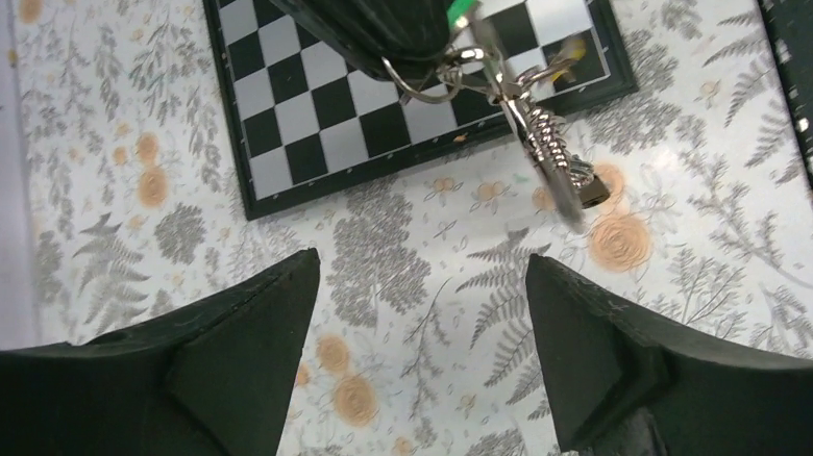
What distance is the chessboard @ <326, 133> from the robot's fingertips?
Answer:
23.5 cm
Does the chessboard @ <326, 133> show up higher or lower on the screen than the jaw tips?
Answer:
higher
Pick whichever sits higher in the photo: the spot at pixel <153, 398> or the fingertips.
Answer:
the fingertips
